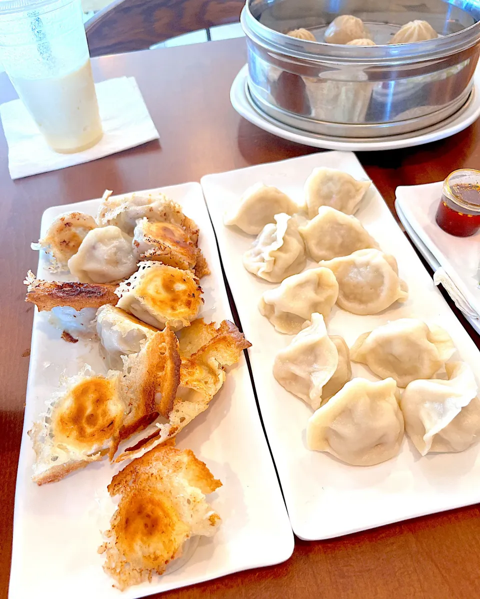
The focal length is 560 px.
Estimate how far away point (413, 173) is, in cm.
47.9
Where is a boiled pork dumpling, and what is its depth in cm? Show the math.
Pixel: (404, 350)
Edges: (350, 351), (454, 348)
Apparent span = √((454 - 350)² + (351 - 348)²) = 104 px
True span ≈ 6.5 cm
Distance from the camera = focal length × true span / apparent span = 560 × 6.5 / 104 = 35.0 cm
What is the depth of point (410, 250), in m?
0.40
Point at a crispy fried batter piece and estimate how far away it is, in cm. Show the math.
Pixel: (157, 513)
Edges: (115, 585), (192, 452)
Apparent span = √((192 - 115)² + (585 - 452)²) = 154 px
True span ≈ 7.6 cm
Distance from the camera = focal length × true span / apparent span = 560 × 7.6 / 154 = 27.6 cm
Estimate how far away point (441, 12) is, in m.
0.51
